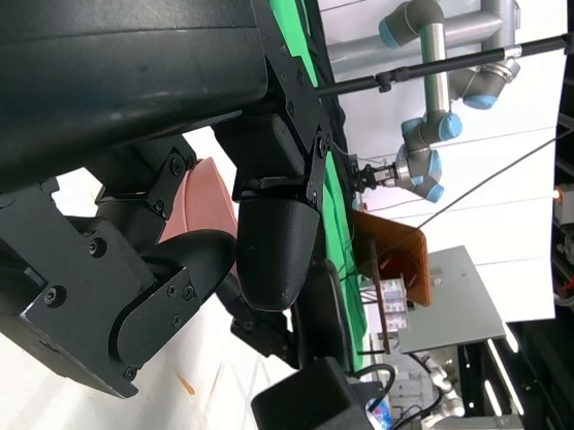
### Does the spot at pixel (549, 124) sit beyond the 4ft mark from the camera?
yes

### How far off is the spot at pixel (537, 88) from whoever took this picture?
6.4ft

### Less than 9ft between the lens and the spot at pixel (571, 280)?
no

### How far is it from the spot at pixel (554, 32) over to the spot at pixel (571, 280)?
12.4ft

